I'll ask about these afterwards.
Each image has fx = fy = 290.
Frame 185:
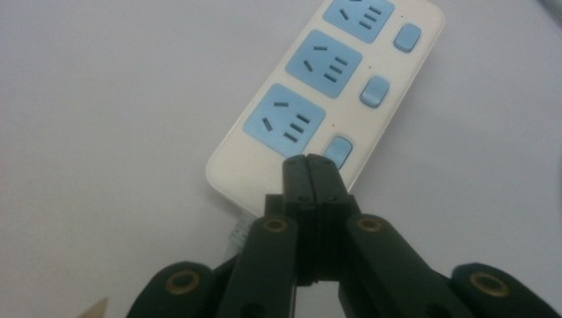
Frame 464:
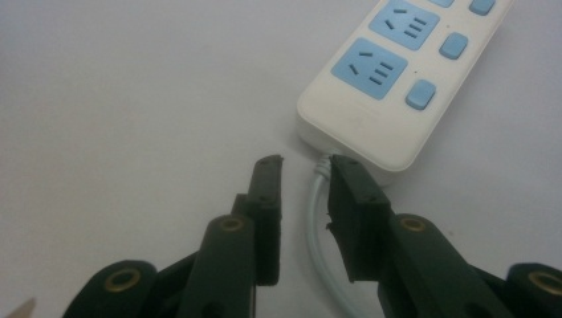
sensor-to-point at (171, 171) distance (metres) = 0.18
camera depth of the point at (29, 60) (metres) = 0.22
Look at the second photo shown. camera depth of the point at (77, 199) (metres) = 0.17
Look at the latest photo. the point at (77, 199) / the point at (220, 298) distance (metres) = 0.17
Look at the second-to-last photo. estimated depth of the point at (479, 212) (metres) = 0.17
